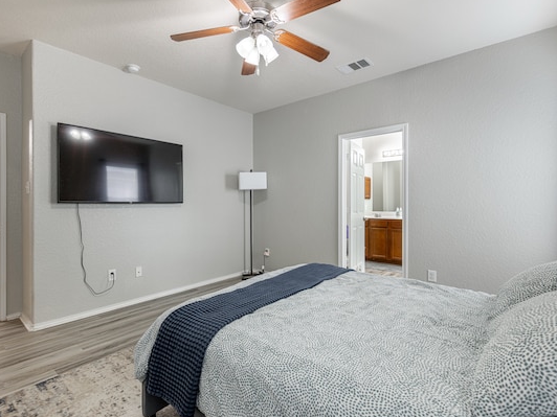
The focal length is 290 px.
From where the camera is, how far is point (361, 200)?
179 inches

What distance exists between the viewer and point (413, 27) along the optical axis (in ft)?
8.28

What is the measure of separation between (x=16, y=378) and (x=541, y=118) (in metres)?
4.65

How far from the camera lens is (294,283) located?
2036 mm

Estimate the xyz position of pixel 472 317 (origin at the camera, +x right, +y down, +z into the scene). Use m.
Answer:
(0.98, 0.55, 1.47)

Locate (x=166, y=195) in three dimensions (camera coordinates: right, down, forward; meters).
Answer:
(-1.41, -0.16, 3.59)

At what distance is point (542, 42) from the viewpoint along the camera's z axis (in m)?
2.61

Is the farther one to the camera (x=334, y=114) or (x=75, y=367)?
(x=334, y=114)

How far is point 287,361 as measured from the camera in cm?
106

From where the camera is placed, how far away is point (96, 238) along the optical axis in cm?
307

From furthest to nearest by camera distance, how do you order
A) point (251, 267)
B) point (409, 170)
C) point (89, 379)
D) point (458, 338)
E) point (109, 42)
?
point (251, 267) → point (409, 170) → point (109, 42) → point (89, 379) → point (458, 338)

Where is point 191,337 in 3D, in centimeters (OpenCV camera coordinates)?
(-40, 59, 130)

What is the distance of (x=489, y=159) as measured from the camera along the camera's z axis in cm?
287

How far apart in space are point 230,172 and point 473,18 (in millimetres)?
3320

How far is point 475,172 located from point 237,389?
3022 mm

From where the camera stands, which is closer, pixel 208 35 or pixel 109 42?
pixel 208 35

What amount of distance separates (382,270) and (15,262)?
505 cm

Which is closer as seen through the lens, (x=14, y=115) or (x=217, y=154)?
(x=14, y=115)

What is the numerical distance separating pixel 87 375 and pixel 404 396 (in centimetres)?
213

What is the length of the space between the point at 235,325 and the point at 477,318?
1.20 m

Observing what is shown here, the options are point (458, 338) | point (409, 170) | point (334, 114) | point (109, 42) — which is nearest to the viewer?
point (458, 338)

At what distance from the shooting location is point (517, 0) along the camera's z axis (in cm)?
221

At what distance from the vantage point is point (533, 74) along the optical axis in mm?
2650
